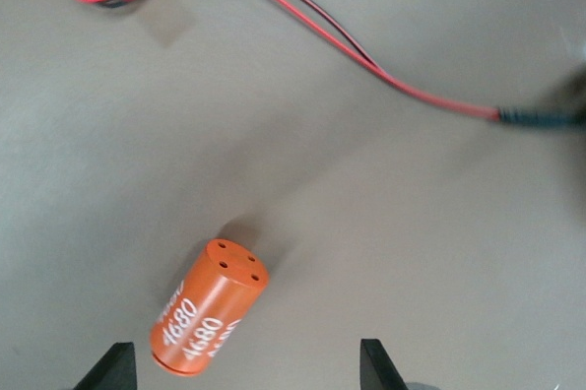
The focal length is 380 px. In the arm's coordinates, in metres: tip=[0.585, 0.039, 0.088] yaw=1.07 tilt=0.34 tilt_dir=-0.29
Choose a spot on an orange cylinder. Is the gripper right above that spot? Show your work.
Orange cylinder: at (226, 280)
Going straight down, the gripper lands at: (246, 238)
Error right in the image ≈ -0.013 m
Error up in the image ≈ -0.004 m
Image right, in the arm's axes = (cos(yaw), sin(yaw)) = (cos(1.07), sin(1.07)) = (0.480, 0.877)
Image up, in the arm's axes = (-sin(yaw), cos(yaw)) = (-0.877, 0.480)
Move = error right × image right + error up × image up = -0.013 × (0.480, 0.877) + (-0.004) × (-0.877, 0.480) = (-0.003, -0.013) m
New position = tip + move = (0.585, 0.039) + (-0.003, -0.013) = (0.582, 0.026) m
Length of the move = √((-0.003)² + (-0.013)²) = 0.013 m
Lined up (within 0.02 m)? 0.013 < 0.02, so yes
